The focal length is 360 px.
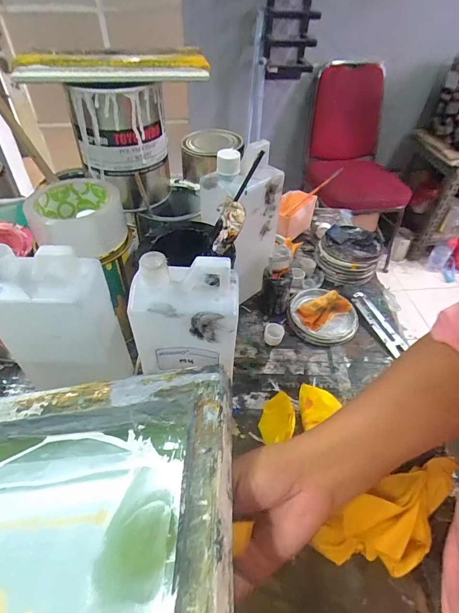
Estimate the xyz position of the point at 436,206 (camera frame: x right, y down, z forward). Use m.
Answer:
(1.134, -0.549, 1.982)

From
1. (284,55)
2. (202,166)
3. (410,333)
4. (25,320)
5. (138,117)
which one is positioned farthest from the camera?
(410,333)

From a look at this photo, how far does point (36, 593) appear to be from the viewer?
0.802 ft

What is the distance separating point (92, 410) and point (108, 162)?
27.2cm

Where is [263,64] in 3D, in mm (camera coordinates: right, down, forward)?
(132, -933, 1387)

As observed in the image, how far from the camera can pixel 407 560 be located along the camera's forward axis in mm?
322

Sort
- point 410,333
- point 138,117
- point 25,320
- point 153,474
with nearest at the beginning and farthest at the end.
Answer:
point 153,474 < point 25,320 < point 138,117 < point 410,333

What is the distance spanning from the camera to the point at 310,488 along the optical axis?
0.277 m

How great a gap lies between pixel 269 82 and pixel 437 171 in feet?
3.143

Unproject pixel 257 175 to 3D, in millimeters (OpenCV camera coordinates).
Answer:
(33, -156, 429)

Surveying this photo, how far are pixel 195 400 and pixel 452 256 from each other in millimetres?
2217

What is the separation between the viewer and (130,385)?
30.2cm

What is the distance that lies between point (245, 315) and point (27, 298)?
303 millimetres

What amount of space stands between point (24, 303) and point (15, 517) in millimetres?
170

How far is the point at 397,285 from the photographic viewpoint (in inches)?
73.55

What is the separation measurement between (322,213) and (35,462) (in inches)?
26.78

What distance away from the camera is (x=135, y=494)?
0.275 m

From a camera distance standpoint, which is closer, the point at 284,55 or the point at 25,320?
the point at 25,320

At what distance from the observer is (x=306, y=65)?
60.65 inches

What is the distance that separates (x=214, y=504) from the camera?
22.4 cm

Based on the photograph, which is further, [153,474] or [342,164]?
[342,164]

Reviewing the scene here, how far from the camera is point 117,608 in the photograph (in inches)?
8.98

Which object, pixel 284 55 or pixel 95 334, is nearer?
pixel 95 334
